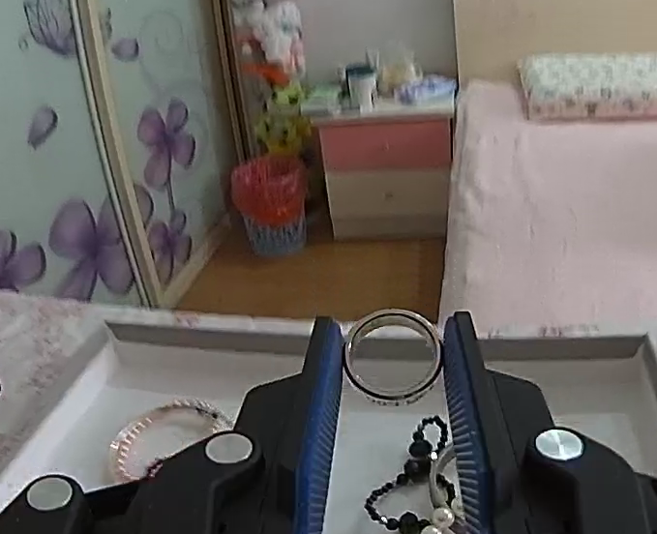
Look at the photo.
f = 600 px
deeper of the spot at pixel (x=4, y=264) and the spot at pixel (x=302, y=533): the spot at pixel (x=4, y=264)
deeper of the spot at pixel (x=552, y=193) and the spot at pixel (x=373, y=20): the spot at pixel (x=373, y=20)
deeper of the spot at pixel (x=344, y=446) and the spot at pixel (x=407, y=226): the spot at pixel (x=407, y=226)
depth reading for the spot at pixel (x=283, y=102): 205 centimeters
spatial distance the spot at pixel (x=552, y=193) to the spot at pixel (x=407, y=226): 84 centimeters
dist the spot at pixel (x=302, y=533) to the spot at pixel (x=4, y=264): 134 centimeters
